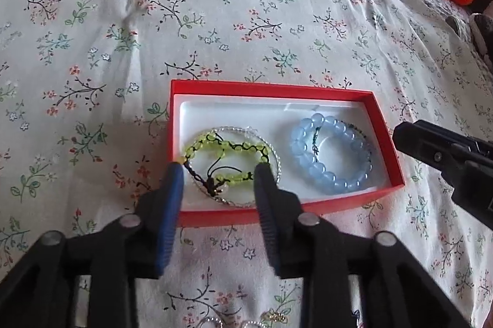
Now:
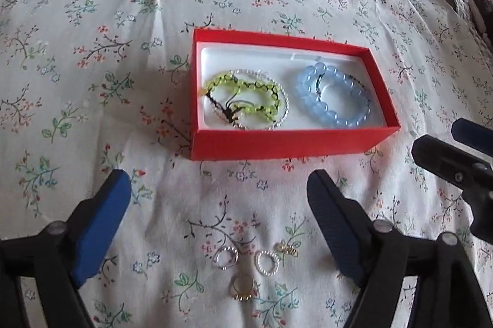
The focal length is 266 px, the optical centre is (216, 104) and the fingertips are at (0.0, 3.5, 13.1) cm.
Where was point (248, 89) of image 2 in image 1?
[234, 152]
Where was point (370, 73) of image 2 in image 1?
[372, 120]
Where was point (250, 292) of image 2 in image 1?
out of view
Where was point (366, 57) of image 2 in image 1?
[369, 101]
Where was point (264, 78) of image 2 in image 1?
[253, 136]
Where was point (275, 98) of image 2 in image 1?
[265, 161]
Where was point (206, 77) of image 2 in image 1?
[185, 137]
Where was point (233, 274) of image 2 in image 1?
out of view
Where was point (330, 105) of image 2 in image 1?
[328, 164]
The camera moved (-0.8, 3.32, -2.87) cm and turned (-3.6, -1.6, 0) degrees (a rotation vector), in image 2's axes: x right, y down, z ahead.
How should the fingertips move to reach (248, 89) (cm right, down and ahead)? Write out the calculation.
Match in image 1: (234, 152)
Lens distortion: small
With the camera's turn undone = (234, 152) rotated by (3.6, 1.6, 0) degrees = (241, 135)
Parallax in y = 135 - 89 = 46 px
Pixels from centre = 135 - 104 = 31 px
Depth = (focal length · move down - pixels from centre · move ahead) / parallax = (266 · 3.32 - 31 · (-2.87)) / 46 = (883.12 - (-88.97)) / 46 = 972.09 / 46 = 21.1 cm
Right of the camera = (x - centre x) · depth / focal length = (248 - 216) · 21.1 / 266 = 2.5 cm
Down from the camera = (y - centre y) · depth / focal length = (89 - 104) · 21.1 / 266 = -1.2 cm
Offset = (right, down, depth) - fingertips = (2.5, -1.2, 21.1) - (0.0, 3.5, 13.1) = (2.5, -4.7, 8.0) cm
Between the fingers? no
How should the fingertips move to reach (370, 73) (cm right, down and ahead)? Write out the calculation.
Match in image 1: (372, 120)
Lens distortion: too large to triangulate
Estimated depth ≈ 23.4 cm
Right of the camera ≈ 15.4 cm
Down from the camera ≈ -3.1 cm
Offset = (right, down, depth) - fingertips = (15.4, -3.1, 23.4) - (0.0, 3.5, 13.1) = (15.4, -6.6, 10.3) cm
Between the fingers? no
